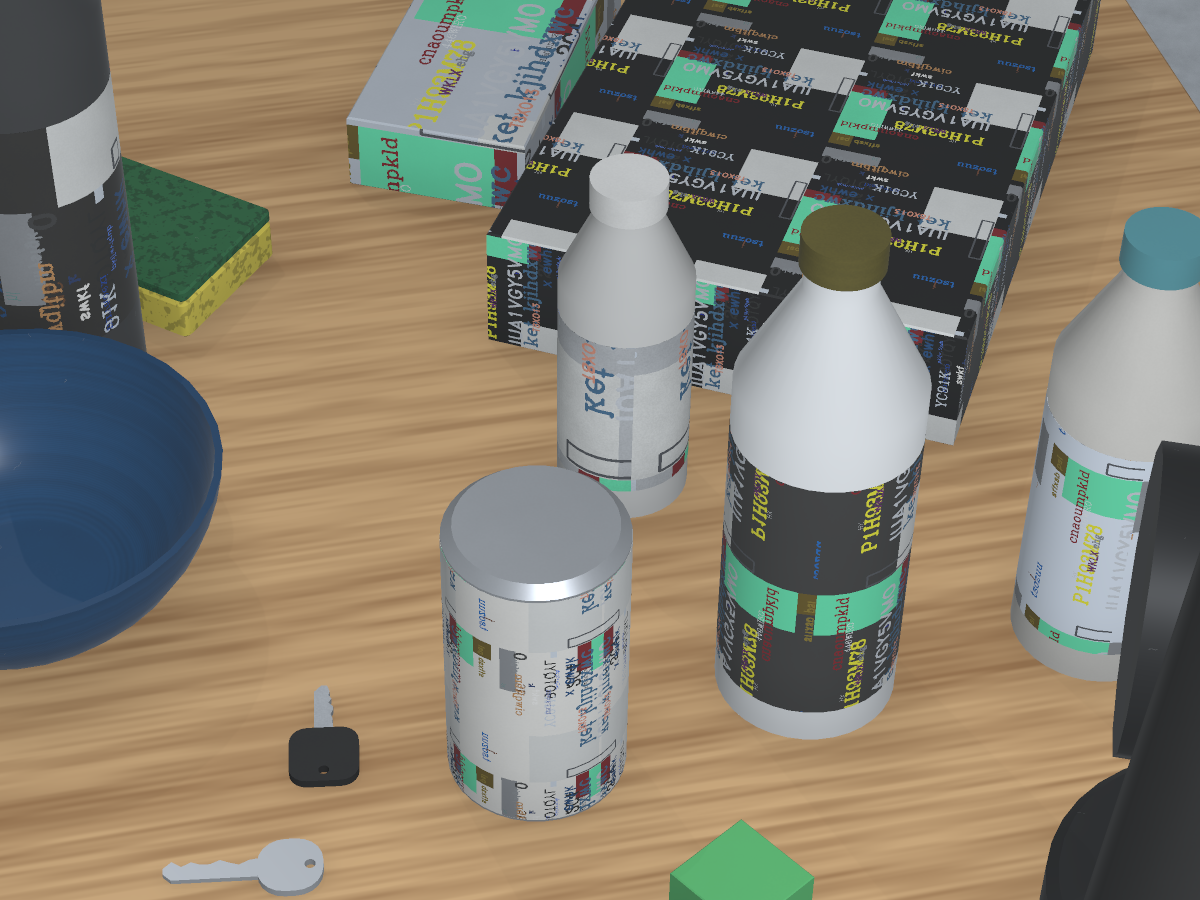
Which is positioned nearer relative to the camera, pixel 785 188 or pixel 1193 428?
pixel 1193 428

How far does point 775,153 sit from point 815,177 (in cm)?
2.4

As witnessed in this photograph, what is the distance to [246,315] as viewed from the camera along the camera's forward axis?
119.6 centimetres

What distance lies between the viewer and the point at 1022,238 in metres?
1.225

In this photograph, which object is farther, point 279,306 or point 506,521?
point 279,306

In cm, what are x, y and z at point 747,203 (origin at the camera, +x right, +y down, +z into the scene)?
(6.3, -10.5, 116.3)

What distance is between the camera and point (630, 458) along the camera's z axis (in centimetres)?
108.3

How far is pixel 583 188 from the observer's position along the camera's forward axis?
46.04 inches

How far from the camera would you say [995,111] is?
1215 mm

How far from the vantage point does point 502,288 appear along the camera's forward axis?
1.163m

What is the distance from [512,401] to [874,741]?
9.26 inches

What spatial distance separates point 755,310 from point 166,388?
0.797ft

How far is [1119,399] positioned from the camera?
0.952 m

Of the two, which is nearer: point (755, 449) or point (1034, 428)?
point (755, 449)

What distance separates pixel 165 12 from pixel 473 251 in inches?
9.80

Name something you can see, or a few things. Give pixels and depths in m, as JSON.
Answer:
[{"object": "key", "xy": [269, 869], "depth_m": 0.967}]

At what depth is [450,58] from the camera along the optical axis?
1.277 metres

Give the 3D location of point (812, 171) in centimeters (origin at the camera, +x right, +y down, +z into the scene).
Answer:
(9.2, -12.1, 118.0)
